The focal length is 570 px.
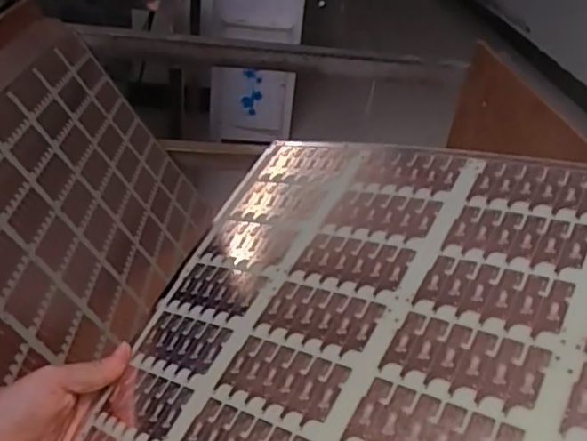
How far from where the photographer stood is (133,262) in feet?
2.54

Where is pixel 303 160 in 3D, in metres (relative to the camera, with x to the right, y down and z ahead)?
(0.008, -0.049, 0.462)

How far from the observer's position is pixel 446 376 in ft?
0.94

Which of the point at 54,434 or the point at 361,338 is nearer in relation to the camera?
the point at 361,338

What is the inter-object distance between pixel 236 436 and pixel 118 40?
29.32 inches

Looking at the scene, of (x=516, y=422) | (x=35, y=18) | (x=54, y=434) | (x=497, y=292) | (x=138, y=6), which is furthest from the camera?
(x=138, y=6)

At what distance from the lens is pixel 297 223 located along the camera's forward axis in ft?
1.36

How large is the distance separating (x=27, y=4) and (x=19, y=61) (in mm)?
147

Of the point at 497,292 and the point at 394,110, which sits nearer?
the point at 497,292

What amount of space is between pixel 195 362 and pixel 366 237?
13.6cm

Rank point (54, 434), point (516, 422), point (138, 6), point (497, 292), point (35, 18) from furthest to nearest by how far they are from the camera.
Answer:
1. point (138, 6)
2. point (35, 18)
3. point (54, 434)
4. point (497, 292)
5. point (516, 422)

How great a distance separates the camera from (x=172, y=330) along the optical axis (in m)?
0.39

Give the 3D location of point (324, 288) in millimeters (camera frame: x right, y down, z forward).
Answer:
(19, 43, 357)

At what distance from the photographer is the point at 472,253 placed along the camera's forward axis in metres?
0.34

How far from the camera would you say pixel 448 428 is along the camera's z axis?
26.7cm

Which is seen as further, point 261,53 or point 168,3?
point 168,3

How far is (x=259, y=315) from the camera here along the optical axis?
0.36 m

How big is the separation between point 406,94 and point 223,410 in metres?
0.82

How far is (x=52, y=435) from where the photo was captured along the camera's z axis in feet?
1.22

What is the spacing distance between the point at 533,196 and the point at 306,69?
2.099ft

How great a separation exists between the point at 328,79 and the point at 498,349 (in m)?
0.77

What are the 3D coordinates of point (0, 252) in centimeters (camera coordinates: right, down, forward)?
(-28.8, 3.2, 56.0)

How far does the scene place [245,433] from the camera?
304mm
